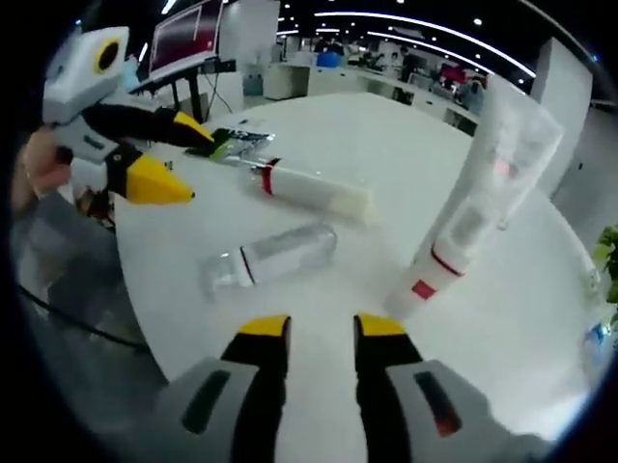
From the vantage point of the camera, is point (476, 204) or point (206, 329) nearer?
point (476, 204)

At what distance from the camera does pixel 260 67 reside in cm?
290.6

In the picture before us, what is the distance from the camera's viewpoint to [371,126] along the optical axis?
47.0 cm

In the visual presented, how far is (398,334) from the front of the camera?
8.4cm

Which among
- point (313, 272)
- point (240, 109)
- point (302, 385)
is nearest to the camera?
point (302, 385)

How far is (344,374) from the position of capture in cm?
12.3

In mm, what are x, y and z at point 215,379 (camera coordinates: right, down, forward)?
(-34, 50, 46)

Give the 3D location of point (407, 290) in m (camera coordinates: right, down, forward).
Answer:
(0.063, 0.046, 0.131)

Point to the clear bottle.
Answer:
(270, 256)

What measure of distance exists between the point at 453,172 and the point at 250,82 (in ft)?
14.521

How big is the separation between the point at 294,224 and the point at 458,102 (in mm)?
3804

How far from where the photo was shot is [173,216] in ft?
0.687

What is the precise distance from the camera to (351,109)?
0.573 m

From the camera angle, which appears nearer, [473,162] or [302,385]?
[473,162]

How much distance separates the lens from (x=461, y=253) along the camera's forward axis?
88 millimetres

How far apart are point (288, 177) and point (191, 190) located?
4.88 inches

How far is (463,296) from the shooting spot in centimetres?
17.3

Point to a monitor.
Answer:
(187, 39)

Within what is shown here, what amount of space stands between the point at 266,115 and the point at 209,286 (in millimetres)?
472
